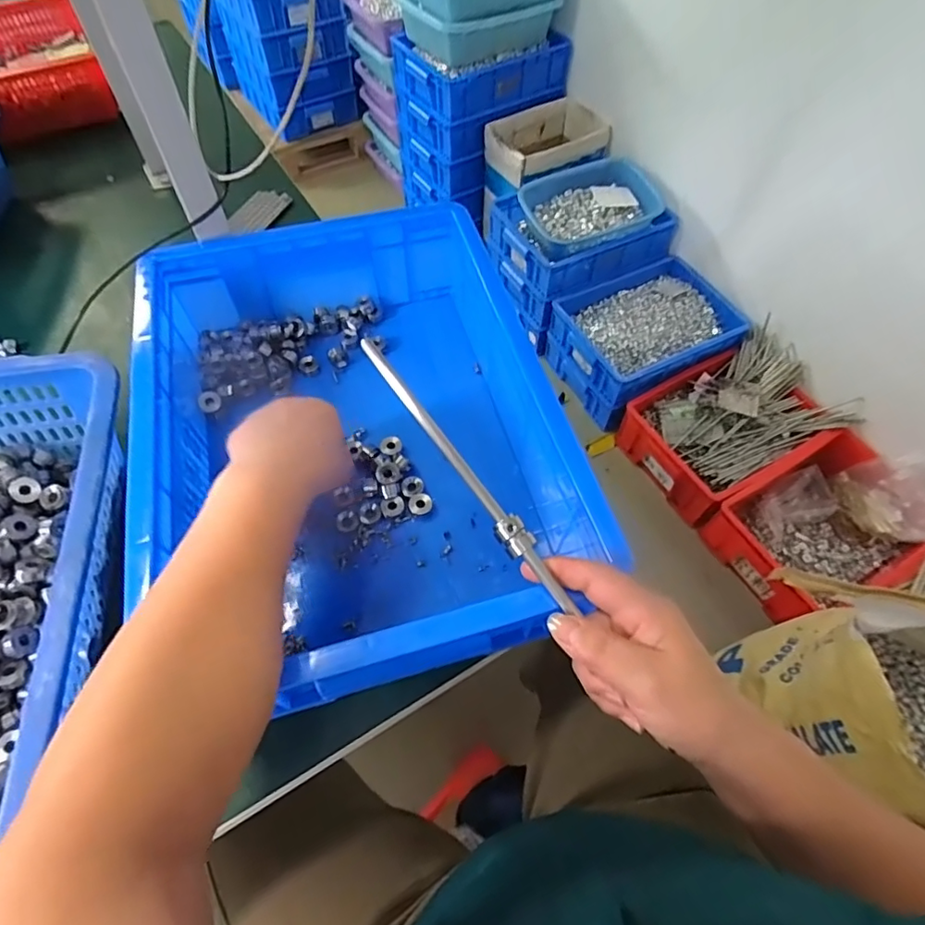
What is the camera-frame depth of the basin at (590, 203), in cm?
147.6
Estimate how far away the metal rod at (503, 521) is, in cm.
33.8
